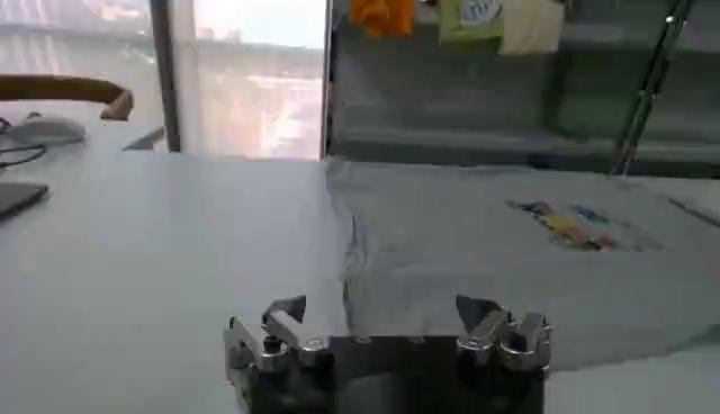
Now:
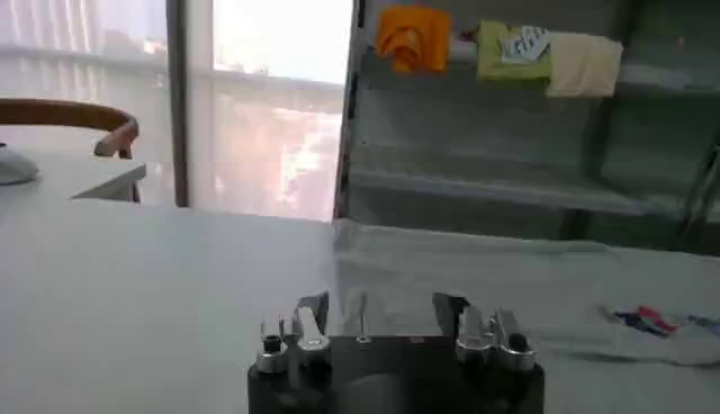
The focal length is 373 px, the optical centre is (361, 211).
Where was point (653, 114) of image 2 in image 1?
[595, 67]
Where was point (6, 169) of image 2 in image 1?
[63, 130]
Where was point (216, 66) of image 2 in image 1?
[199, 35]
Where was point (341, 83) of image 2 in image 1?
[320, 49]
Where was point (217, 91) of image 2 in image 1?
[202, 59]
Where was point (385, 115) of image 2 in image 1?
[361, 77]
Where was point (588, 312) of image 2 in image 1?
[503, 206]
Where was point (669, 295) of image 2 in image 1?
[564, 197]
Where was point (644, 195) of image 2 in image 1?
[587, 139]
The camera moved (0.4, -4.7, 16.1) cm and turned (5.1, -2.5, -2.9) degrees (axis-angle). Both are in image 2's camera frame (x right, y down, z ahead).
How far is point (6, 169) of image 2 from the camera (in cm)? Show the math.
In image 1: (63, 130)
Lens distortion: small
With the camera's turn undone = (63, 130) rotated by (-5.1, 2.5, 2.9) degrees = (97, 152)
Disparity in x = 97 − 6 = 91 px
Pixels from centre = 97 − 361 = -264 px
Depth = (focal length × move right − pixels from centre × move ahead) ÷ disparity = (373 × 0.4 − (-264) × 16.1) ÷ 91 = (149.2 − (-4250.4)) ÷ 91 = 4399.6 ÷ 91 = 48.3 cm
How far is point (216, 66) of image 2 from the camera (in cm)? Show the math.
In image 1: (199, 35)
Lens distortion: small
With the camera's turn undone = (199, 35) rotated by (-5.1, 2.5, 2.9) degrees = (231, 70)
Disparity in x = 231 − 216 = 15 px
Pixels from centre = 231 − 361 = -130 px
Depth = (focal length × move right − pixels from centre × move ahead) ÷ disparity = (373 × 0.4 − (-130) × 16.1) ÷ 15 = (149.2 − (-2093)) ÷ 15 = 2242.2 ÷ 15 = 149.5 cm
